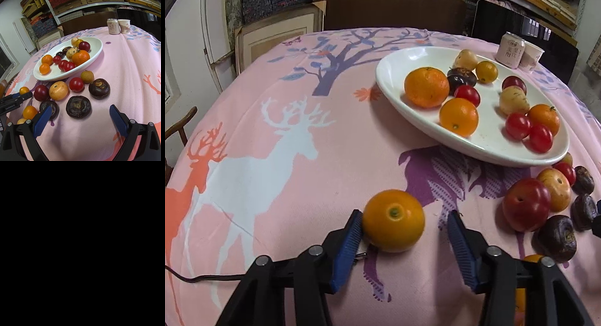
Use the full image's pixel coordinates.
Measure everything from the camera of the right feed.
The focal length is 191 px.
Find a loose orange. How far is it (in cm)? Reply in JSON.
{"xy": [394, 221], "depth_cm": 9.5}
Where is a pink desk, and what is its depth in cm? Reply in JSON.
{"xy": [253, 125], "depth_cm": 16.0}
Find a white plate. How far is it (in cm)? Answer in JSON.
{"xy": [395, 67], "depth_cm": 22.3}
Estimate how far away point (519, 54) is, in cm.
35.2
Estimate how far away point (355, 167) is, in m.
0.15
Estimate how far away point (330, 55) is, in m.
0.30
